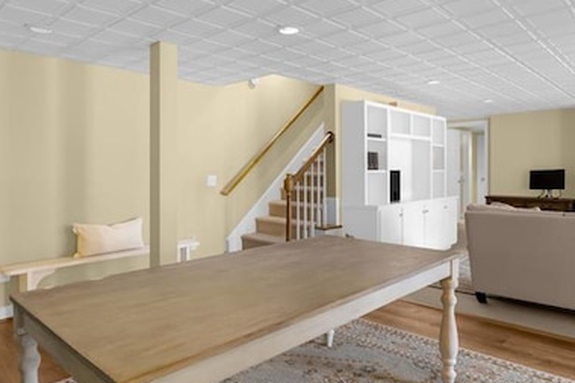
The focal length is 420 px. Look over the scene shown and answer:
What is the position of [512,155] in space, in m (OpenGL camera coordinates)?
(4.39, 0.73, -8.20)

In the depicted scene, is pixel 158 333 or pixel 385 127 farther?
pixel 385 127

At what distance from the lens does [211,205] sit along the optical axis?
17.0 ft

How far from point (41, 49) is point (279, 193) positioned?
3497 millimetres

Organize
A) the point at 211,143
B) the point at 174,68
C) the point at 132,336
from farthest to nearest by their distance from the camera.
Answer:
1. the point at 211,143
2. the point at 174,68
3. the point at 132,336

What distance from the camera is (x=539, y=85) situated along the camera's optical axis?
5350 millimetres

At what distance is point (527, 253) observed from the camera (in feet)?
11.6

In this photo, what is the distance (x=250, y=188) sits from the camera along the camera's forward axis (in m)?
5.66

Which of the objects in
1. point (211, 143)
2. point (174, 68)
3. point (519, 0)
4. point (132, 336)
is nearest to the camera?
point (132, 336)

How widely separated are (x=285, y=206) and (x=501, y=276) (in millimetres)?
2818

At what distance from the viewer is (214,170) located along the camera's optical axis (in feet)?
17.1

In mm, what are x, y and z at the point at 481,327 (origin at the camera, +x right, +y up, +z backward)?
(1500, -1043, -3301)

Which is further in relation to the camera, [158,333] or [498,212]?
[498,212]

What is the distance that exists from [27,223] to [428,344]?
3480mm

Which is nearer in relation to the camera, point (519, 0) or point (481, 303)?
point (519, 0)

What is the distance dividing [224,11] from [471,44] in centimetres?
219

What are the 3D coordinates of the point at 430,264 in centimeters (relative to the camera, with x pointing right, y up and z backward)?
(73, -36, -216)

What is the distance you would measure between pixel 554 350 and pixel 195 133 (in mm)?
3960

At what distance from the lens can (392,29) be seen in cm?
322

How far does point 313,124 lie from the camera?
20.6 feet

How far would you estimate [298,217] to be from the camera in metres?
5.62

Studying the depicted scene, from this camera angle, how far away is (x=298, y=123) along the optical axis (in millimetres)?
6242

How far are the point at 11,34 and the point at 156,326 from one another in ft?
9.83
